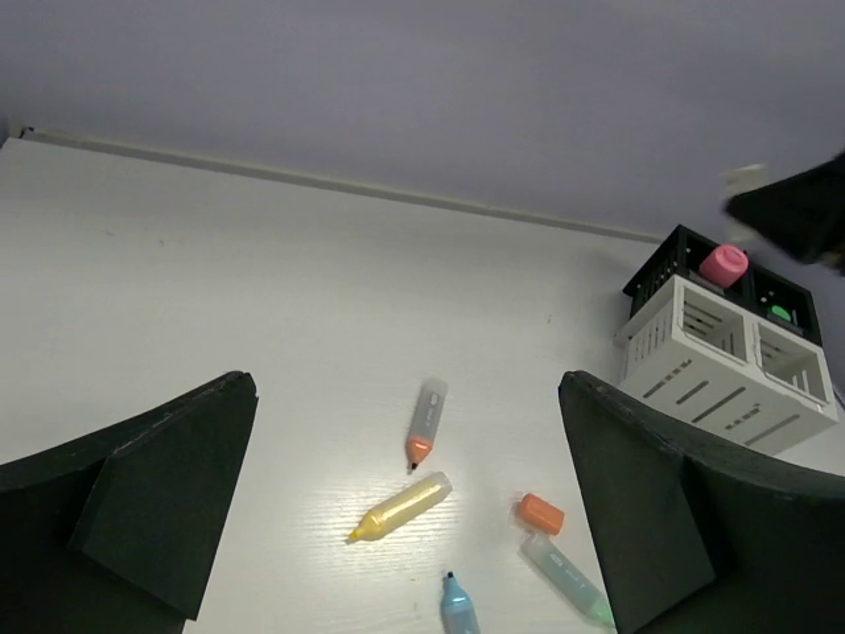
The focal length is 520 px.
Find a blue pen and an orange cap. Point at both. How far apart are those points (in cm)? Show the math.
Blue pen: pixel (458, 613), depth ≈ 40.4 cm
Orange cap: pixel (535, 511), depth ≈ 47.3 cm
Gap across the image ≈ 9.3 cm
Depth gap = 47.3 - 40.4 = 6.9 cm
Total distance = √(gap across the image² + depth gap²) = √(9.3² + 6.9²) = 11.6 cm
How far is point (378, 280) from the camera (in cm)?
61.1
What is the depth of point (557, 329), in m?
0.654
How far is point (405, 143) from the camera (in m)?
0.707
